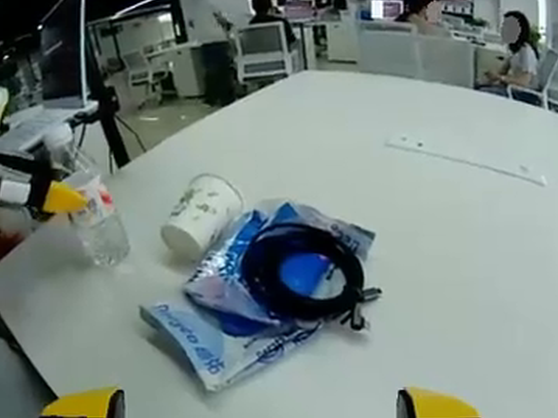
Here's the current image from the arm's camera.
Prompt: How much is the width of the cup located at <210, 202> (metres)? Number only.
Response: 0.054

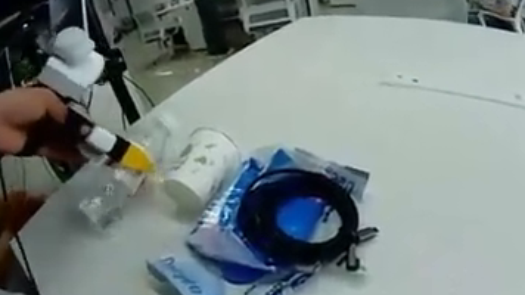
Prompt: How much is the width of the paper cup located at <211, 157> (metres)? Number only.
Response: 0.054

